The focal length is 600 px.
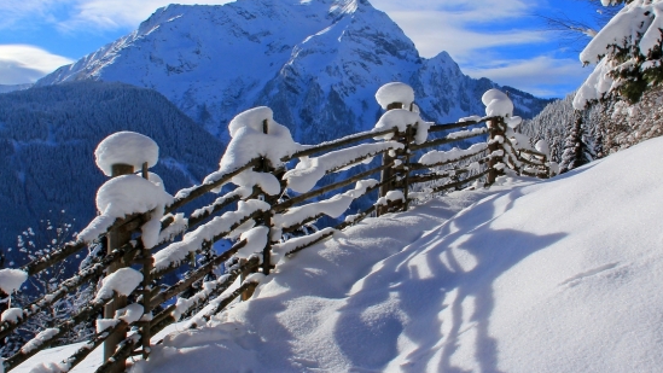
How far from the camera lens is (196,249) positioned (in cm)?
494

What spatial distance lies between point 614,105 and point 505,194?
8430mm

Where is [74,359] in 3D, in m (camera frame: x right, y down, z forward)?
(-1.60, 1.07, 3.86)

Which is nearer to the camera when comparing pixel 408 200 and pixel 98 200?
pixel 98 200

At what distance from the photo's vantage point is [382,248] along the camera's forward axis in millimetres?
6846

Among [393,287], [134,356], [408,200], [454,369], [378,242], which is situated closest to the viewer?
[454,369]

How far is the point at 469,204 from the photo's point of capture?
8.47 m

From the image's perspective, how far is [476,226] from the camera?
20.7 feet

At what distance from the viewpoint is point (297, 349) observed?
4695 mm

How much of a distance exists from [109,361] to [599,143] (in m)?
41.9

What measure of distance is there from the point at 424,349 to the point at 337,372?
644 millimetres

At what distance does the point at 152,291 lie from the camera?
14.9ft

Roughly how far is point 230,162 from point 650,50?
703 cm

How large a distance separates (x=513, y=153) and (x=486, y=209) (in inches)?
201

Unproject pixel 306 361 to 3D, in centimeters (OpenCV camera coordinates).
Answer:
(-18, 129, 454)

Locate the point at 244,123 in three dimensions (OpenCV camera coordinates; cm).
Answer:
(-86, -62, 591)

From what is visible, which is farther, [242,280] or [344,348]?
[242,280]

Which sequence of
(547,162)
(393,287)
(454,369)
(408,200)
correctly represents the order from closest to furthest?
(454,369)
(393,287)
(408,200)
(547,162)

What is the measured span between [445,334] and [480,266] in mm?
1025

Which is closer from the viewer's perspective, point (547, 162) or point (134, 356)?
point (134, 356)

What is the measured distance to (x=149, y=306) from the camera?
4506 millimetres

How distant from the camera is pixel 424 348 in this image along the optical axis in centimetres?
438

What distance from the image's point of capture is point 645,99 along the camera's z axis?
1277cm
